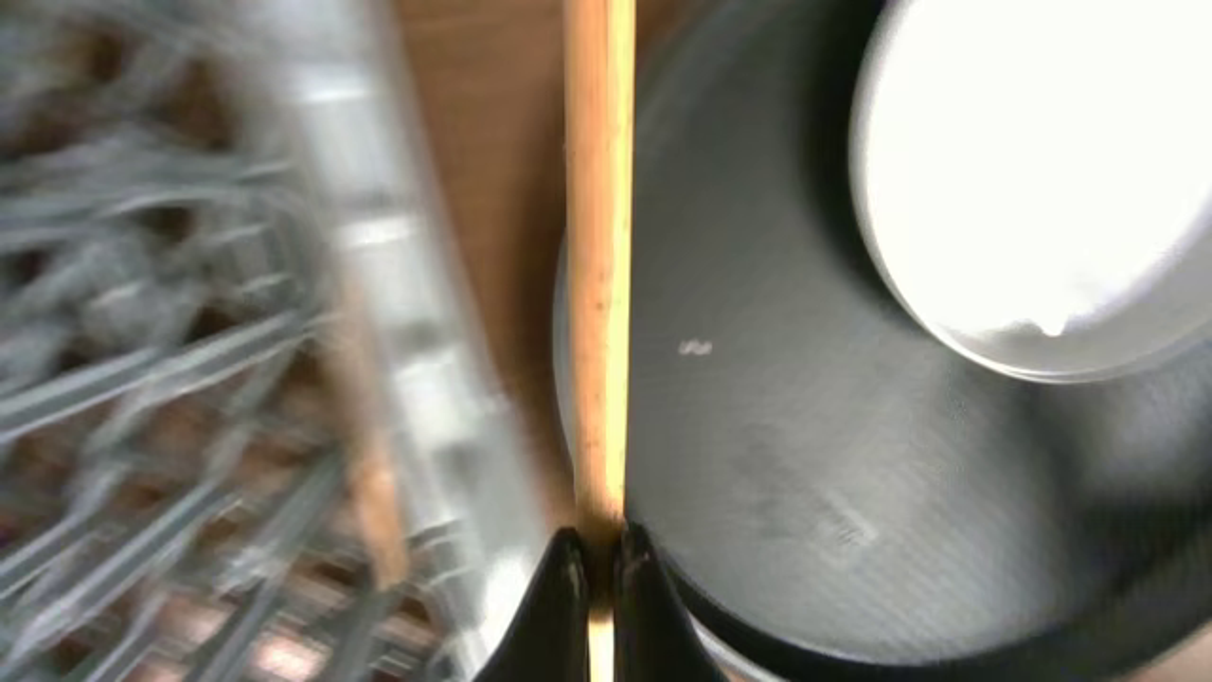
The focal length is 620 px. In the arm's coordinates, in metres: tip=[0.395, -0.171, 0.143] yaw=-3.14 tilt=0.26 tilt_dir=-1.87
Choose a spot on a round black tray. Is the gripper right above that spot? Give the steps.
Round black tray: pixel (796, 472)
Going straight down, the gripper lands at: (602, 559)
Offset right in the image ≈ 0.095 m
Offset up in the image ≈ -0.056 m (measured in the arm's xy plane; from this camera angle, the point appears above the landing spot)
Image right, in the arm's axes = (cos(yaw), sin(yaw)) = (cos(-3.14), sin(-3.14)) = (-1.000, -0.002)
Image up, in the arm's axes = (-sin(yaw), cos(yaw)) = (0.002, -1.000)
Move = offset right × image right + offset up × image up = 0.095 × (-1.000, -0.002) + (-0.056) × (0.002, -1.000) = (-0.095, 0.056) m
Target = tip + move = (0.395, -0.171) + (-0.095, 0.056) = (0.300, -0.115) m
Length of the move = √((-0.095)² + 0.056²) = 0.110 m
Lined up (within 0.02 m)? 0.110 ≥ 0.02, so no
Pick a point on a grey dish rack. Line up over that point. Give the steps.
Grey dish rack: pixel (171, 379)
Going straight down, the gripper lands at: (602, 559)
Offset right in the image ≈ -0.151 m
Offset up in the image ≈ -0.010 m (measured in the arm's xy plane; from this camera angle, the point appears above the landing spot)
Image right, in the arm's axes = (cos(yaw), sin(yaw)) = (cos(-3.14), sin(-3.14)) = (-1.000, -0.002)
Image up, in the arm's axes = (-sin(yaw), cos(yaw)) = (0.002, -1.000)
Move = offset right × image right + offset up × image up = -0.151 × (-1.000, -0.002) + (-0.010) × (0.002, -1.000) = (0.151, 0.010) m
Target = tip + move = (0.395, -0.171) + (0.151, 0.010) = (0.546, -0.161) m
Length of the move = √(0.151² + 0.010²) = 0.151 m
Already lined up (within 0.02 m)? 0.151 ≥ 0.02, so no
